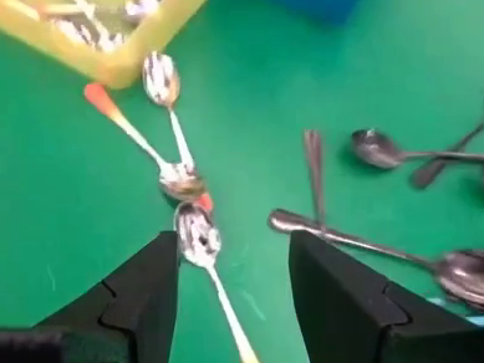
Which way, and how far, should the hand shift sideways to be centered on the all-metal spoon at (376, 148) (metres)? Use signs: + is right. 0.16
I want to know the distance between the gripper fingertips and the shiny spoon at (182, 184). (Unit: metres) 0.24
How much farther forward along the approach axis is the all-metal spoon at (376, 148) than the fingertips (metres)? 0.25
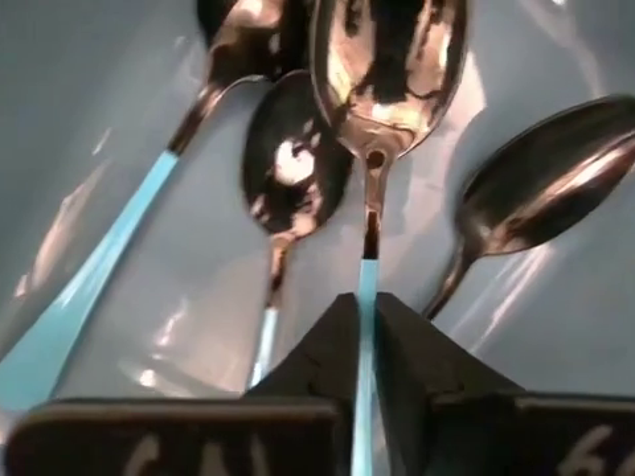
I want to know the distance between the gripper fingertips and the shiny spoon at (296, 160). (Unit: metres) 0.05
